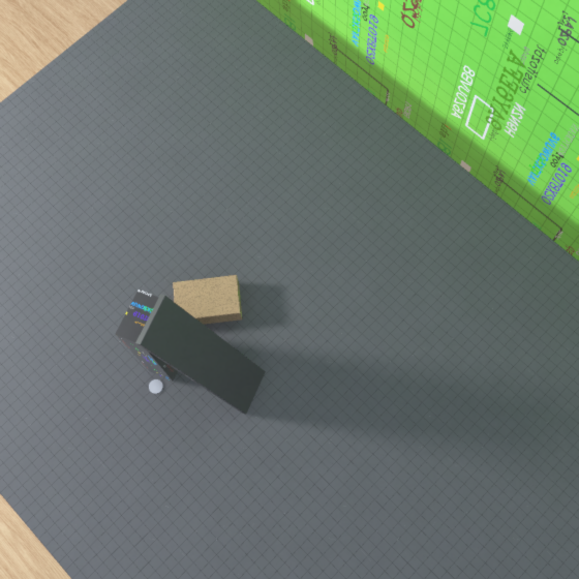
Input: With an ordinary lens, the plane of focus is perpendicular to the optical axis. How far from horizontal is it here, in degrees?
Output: 19 deg
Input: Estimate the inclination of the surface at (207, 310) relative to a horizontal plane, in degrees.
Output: 2 deg
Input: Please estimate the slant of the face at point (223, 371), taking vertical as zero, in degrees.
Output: 29 deg
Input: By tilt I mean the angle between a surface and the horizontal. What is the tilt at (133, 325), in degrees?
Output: 0 deg
